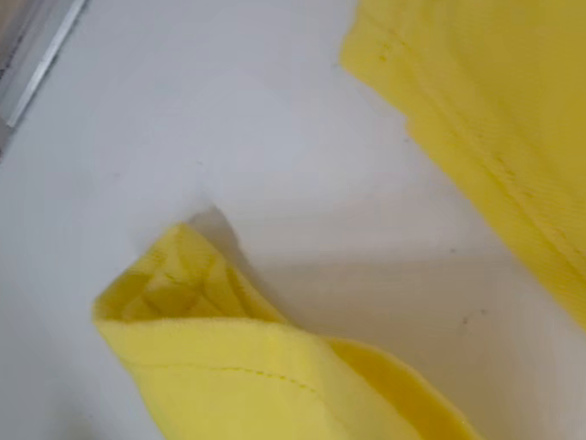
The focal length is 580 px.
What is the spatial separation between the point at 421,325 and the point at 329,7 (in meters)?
0.089

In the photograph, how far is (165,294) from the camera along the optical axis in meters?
0.194

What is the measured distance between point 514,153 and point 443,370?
0.198 ft

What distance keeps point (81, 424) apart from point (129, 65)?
0.383 feet

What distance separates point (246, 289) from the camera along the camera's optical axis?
0.620 ft

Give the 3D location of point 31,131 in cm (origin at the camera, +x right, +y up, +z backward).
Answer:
(-8.3, 2.5, -24.3)

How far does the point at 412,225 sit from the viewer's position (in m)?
0.165

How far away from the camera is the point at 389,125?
0.170 metres

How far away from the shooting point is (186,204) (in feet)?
0.681

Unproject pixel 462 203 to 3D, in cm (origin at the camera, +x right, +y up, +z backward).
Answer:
(4.6, 0.5, -15.7)

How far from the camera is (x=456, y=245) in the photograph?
0.157 metres

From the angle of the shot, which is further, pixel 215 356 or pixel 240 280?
pixel 240 280

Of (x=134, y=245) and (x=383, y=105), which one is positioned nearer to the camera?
(x=383, y=105)

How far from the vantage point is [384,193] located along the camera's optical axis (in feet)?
0.558

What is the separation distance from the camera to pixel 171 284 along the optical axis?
194 millimetres

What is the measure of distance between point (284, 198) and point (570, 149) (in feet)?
0.285

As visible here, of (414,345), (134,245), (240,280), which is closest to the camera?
(414,345)

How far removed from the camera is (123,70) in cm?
22.1

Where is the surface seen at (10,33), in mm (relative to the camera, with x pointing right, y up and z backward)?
(-112, 70, -315)

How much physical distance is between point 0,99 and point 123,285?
119mm

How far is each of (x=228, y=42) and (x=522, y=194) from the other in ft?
0.332

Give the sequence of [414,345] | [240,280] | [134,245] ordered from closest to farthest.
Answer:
[414,345]
[240,280]
[134,245]
